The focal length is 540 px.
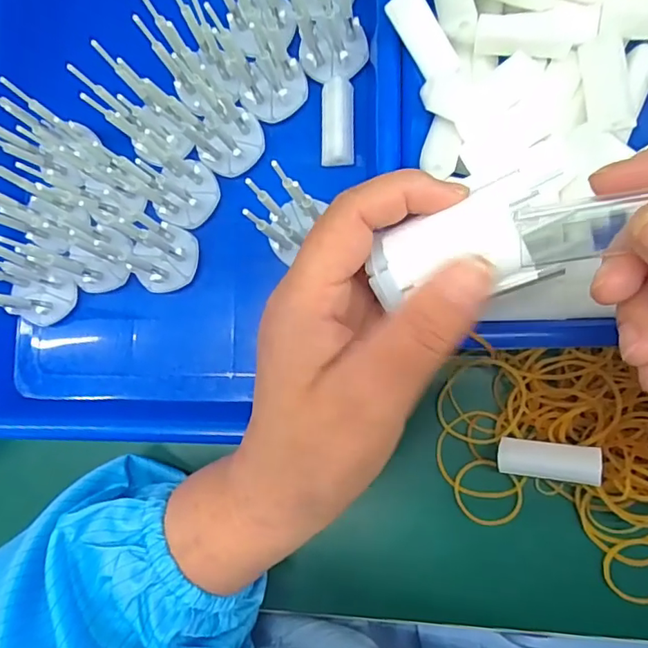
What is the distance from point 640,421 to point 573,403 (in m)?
0.029

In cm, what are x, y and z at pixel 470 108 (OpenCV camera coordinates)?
(7.3, -10.7, 26.8)

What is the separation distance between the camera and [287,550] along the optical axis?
211 millimetres

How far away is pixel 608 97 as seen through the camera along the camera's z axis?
0.855 feet

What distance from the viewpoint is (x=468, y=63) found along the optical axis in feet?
0.927

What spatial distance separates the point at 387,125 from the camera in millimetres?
278

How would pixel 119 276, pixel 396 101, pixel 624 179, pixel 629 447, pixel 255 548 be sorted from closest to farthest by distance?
pixel 624 179 → pixel 255 548 → pixel 629 447 → pixel 396 101 → pixel 119 276

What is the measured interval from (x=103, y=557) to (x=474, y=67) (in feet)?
0.963

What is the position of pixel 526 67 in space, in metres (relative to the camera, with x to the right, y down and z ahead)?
(0.099, -0.126, 0.264)

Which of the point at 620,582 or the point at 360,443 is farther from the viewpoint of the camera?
the point at 620,582

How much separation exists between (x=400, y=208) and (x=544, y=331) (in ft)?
0.369

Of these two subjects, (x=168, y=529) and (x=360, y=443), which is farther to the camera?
(x=168, y=529)

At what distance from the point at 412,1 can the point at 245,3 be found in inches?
3.74

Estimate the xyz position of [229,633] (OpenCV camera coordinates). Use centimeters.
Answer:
(-4.3, 14.0, 24.3)

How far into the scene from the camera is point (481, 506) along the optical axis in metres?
0.275

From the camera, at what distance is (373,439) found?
175 millimetres

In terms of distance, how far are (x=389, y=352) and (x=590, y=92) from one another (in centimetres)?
19.1

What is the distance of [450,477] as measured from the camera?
0.279 m

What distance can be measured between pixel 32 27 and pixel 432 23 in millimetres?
253

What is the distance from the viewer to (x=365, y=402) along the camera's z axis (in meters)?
0.170

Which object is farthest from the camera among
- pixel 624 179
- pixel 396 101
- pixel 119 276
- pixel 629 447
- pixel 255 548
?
pixel 119 276

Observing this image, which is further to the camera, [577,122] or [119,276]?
[119,276]

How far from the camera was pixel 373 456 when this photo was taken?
178 millimetres
